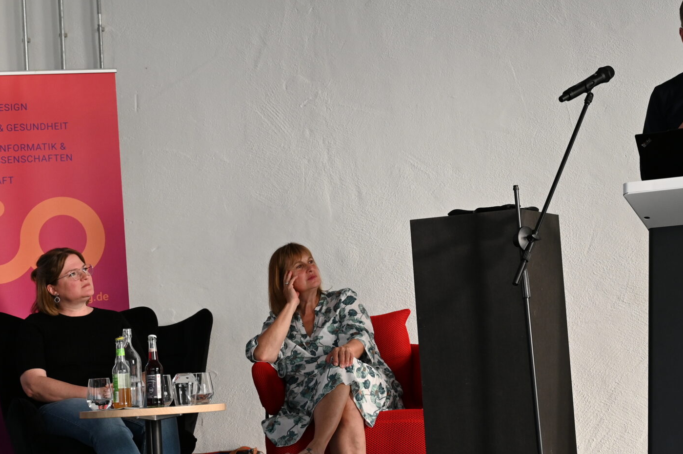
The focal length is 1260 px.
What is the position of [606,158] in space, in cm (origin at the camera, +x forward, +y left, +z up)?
(554, -117, 30)

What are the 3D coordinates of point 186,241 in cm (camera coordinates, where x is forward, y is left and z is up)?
(630, 78, -7)

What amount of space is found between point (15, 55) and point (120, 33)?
648 mm

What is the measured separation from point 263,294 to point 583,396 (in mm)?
1615

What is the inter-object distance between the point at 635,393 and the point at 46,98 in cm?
300

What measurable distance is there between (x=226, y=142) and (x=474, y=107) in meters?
1.29

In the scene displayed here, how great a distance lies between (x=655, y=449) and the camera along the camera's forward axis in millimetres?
3537

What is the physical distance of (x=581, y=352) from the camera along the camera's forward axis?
5566mm

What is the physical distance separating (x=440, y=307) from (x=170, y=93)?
2.90 meters

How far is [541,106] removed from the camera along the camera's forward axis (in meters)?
5.66

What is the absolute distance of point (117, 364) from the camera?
4.48m

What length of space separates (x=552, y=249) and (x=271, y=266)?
1.50 meters

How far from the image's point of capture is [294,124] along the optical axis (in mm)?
6120

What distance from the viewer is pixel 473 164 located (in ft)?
19.0

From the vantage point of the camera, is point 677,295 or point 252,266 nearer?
point 677,295

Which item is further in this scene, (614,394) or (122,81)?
(122,81)

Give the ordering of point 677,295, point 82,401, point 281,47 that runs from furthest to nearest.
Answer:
point 281,47, point 82,401, point 677,295

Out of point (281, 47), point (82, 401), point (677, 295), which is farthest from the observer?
point (281, 47)

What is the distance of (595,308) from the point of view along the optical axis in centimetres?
555

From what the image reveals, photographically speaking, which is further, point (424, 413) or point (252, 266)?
point (252, 266)

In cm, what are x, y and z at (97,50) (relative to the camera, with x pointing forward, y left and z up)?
(652, 127, 92)

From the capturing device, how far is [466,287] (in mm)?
3881

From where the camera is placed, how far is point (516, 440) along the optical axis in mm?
3792
